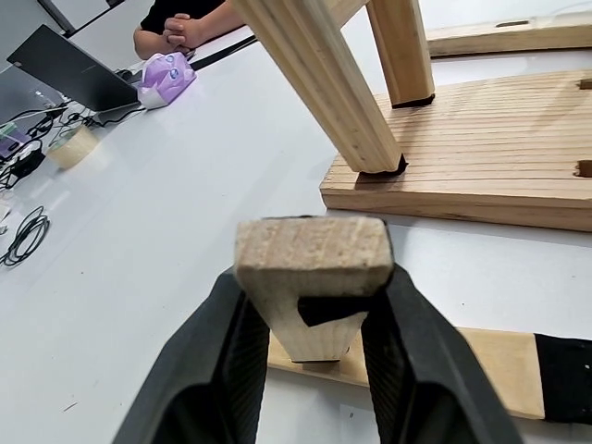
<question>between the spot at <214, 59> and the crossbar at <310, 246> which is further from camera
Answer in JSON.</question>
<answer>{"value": "spot at <214, 59>"}</answer>
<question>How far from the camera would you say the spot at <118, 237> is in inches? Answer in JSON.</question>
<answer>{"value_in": 14.6}</answer>
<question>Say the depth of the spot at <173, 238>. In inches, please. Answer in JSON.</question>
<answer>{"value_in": 12.6}</answer>
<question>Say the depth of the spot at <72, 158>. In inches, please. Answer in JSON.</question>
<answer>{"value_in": 26.0}</answer>
